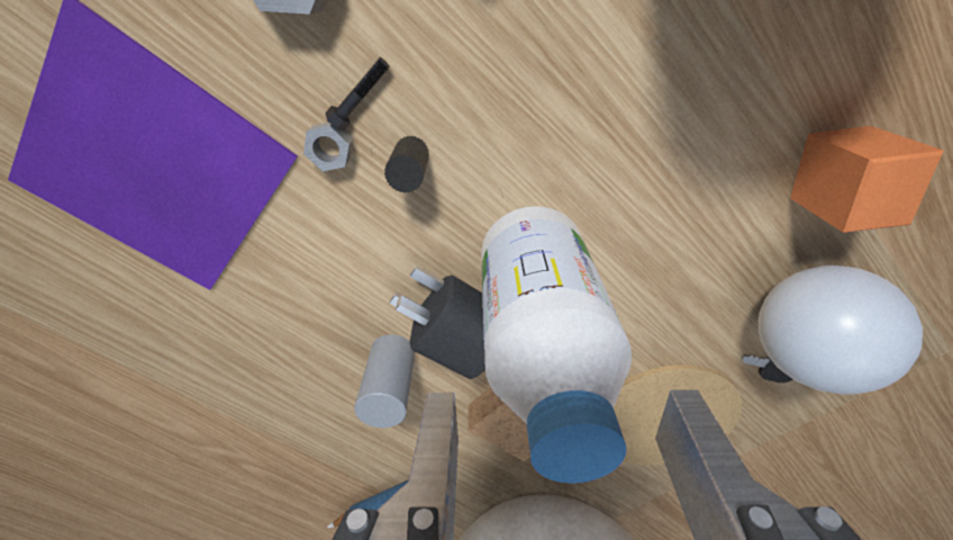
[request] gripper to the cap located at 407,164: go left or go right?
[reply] left
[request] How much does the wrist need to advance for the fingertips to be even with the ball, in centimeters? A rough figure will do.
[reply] 7
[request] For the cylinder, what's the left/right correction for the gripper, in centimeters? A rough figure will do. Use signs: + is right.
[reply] -8
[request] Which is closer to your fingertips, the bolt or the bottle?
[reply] bottle
